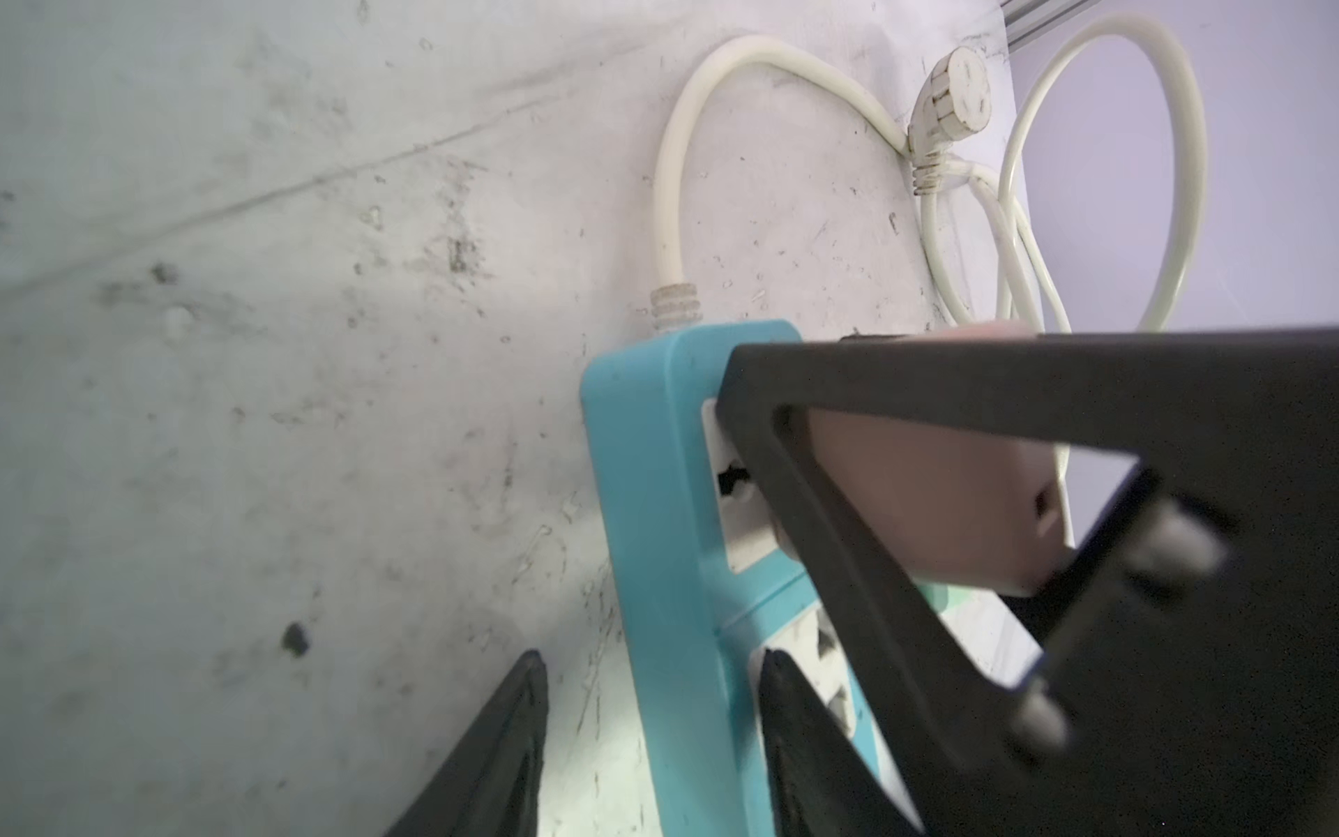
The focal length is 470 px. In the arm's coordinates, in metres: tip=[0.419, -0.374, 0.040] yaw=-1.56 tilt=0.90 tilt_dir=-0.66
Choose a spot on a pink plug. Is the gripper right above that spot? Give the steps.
Pink plug: pixel (942, 499)
Going straight down, the gripper lands at: (654, 684)
Error right in the picture ≈ 0.021 m
Error up in the picture ≈ 0.034 m
Picture right, in the arm's axes = (cos(yaw), sin(yaw)) = (cos(-1.56), sin(-1.56)) = (0.011, -1.000)
Picture up, in the arm's axes = (-sin(yaw), cos(yaw)) = (1.000, 0.011)
Move = error right × picture right + error up × picture up = 0.021 × (0.011, -1.000) + 0.034 × (1.000, 0.011) = (0.034, -0.021) m
Goal = tip + move = (0.419, -0.374) + (0.034, -0.021) = (0.453, -0.395) m
Length of the move = √(0.034² + (-0.021)²) = 0.040 m
Lined up (within 0.02 m)? 0.040 ≥ 0.02, so no
